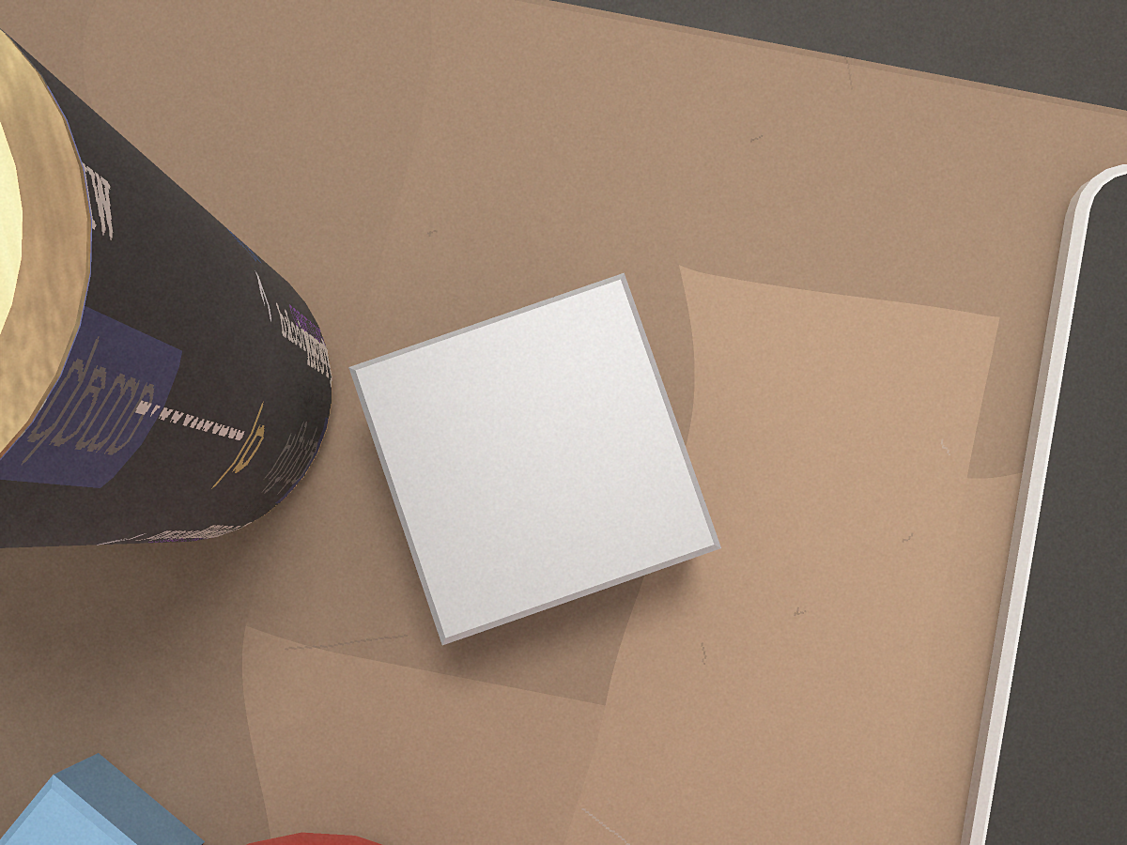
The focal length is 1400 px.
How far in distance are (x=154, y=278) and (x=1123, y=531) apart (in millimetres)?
172

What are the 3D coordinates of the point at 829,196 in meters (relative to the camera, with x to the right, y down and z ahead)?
(0.048, -0.041, 0.252)

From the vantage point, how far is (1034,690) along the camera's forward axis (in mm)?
237

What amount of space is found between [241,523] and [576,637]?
0.201 ft

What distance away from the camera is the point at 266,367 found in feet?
0.628

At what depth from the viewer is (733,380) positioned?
0.250 m

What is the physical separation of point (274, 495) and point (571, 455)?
57mm

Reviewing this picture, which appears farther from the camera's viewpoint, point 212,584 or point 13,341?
point 212,584

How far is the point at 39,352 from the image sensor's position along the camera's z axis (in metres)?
0.118

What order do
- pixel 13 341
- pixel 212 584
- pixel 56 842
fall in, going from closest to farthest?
pixel 13 341
pixel 56 842
pixel 212 584

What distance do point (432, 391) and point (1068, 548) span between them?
0.114m

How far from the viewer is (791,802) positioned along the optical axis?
0.801 feet

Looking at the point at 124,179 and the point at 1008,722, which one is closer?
the point at 124,179

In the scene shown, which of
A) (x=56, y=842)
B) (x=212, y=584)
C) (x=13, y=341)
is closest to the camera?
(x=13, y=341)

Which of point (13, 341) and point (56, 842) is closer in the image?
point (13, 341)

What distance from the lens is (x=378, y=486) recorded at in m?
0.249

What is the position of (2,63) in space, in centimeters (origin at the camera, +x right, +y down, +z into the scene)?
(-4.8, -3.1, 12.0)

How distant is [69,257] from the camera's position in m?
0.119

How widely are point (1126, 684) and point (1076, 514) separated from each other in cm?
3.0

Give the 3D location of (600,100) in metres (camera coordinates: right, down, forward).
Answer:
(0.007, -0.058, 0.254)

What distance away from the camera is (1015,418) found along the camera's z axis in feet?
0.818

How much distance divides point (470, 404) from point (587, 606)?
57 millimetres

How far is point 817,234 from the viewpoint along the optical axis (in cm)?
25.2
